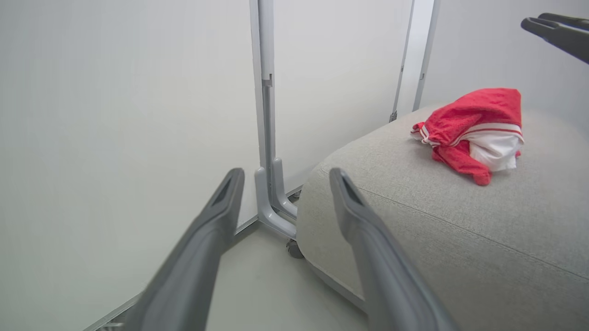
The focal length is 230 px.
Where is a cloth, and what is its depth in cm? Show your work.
Location: (471, 130)
Opposite edges: (456, 100), (499, 170)
Size in pixels = √((499 − 456)² + (170 − 100)²) = 82 px
Physical size ≈ 13.5 cm
Depth = focal length × physical size ÷ size in pixels = 230 × 13.5 ÷ 82 = 37.9 cm
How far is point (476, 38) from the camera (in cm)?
102.8
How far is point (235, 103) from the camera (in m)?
0.551
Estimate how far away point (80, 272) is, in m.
0.388
